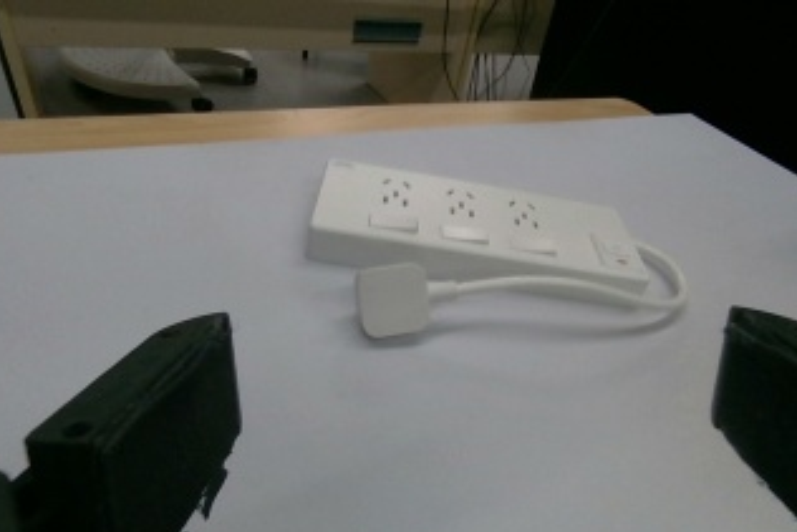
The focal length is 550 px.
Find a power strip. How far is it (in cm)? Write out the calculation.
Pixel: (472, 230)
Endpoints: (315, 207), (641, 261)
Apparent span = sqrt((641 - 315)^2 + (261 - 207)^2) = 330 px
Physical span: about 20.9 cm
Distance from the camera = focal length * physical span / apparent span = 550 * 20.9 / 330 = 34.8 cm
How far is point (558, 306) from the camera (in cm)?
34.3
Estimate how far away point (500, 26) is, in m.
1.730
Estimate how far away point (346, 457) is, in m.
0.236
